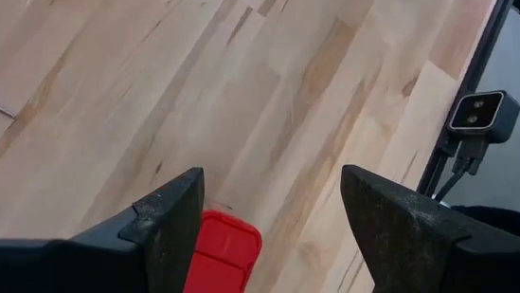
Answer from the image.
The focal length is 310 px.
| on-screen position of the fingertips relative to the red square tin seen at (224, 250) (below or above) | above |
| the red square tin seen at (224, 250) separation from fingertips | 105 mm |
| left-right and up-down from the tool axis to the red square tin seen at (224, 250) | left: 21 mm, then down: 85 mm |
